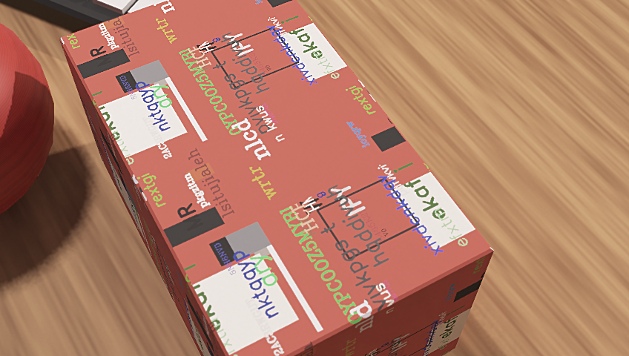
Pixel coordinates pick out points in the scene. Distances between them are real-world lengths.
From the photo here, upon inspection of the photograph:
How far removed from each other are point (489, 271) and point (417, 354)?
53mm

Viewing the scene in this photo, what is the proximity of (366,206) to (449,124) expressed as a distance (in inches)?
4.66

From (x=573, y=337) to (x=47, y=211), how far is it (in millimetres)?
200

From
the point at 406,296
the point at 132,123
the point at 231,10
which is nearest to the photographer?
the point at 406,296

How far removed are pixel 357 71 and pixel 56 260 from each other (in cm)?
14.8

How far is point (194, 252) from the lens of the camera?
0.215m

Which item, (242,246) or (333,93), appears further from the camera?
(333,93)

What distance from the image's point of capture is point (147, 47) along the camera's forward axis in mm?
259

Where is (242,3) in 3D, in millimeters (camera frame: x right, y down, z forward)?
(-25, -60, 271)

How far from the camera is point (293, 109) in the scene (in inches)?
9.63

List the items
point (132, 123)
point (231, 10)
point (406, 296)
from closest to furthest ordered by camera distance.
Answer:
point (406, 296) → point (132, 123) → point (231, 10)

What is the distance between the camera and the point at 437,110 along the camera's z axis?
0.335 metres

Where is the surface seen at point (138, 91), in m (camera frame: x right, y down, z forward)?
(-0.055, -0.027, 0.248)

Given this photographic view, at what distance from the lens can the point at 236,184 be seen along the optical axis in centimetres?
22.8

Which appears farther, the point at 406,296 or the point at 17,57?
the point at 17,57

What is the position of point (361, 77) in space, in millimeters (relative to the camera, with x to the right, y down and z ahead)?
(21, -44, 345)

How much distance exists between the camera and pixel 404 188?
0.749 ft

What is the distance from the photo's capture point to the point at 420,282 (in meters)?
0.211

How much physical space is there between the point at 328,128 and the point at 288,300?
0.191 feet

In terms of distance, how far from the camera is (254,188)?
0.228 metres

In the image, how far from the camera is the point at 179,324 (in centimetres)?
27.8

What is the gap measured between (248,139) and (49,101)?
0.295 ft

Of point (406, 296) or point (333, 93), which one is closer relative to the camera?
point (406, 296)
